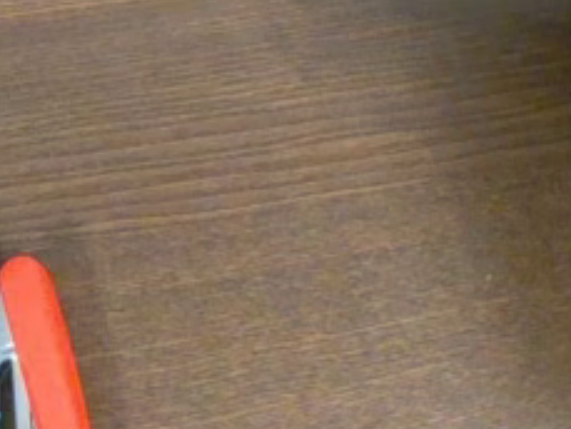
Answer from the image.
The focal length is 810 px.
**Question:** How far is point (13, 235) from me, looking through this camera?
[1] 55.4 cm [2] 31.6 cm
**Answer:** 2

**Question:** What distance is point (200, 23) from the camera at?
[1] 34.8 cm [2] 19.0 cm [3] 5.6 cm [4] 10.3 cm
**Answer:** 1

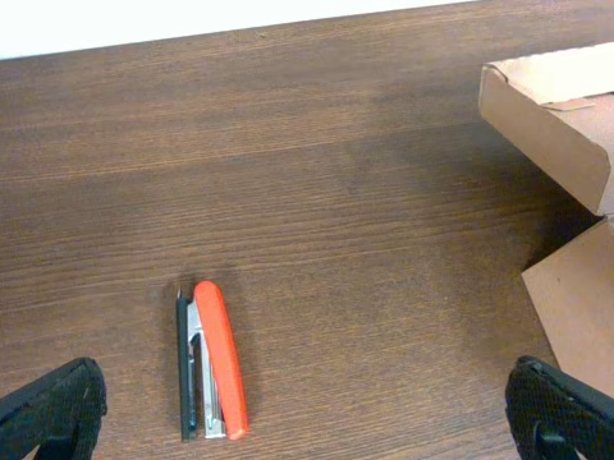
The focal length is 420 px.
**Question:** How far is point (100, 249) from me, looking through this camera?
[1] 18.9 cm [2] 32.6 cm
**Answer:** 2

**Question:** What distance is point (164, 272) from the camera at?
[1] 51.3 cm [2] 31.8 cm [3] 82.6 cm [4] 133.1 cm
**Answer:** 2

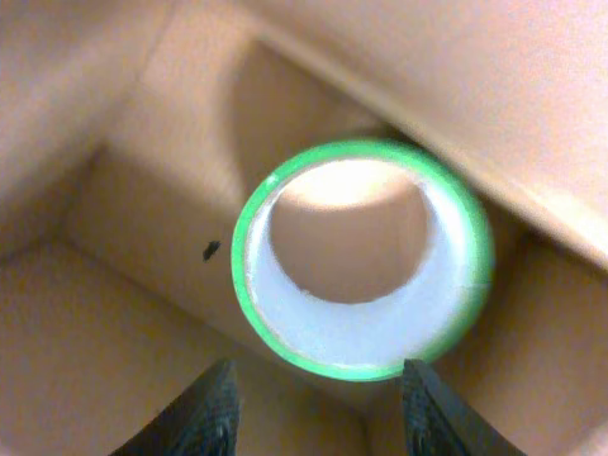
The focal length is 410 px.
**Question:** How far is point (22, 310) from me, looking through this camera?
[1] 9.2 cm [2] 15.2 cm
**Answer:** 2

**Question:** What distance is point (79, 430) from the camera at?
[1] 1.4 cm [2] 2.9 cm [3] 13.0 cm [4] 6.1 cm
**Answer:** 3

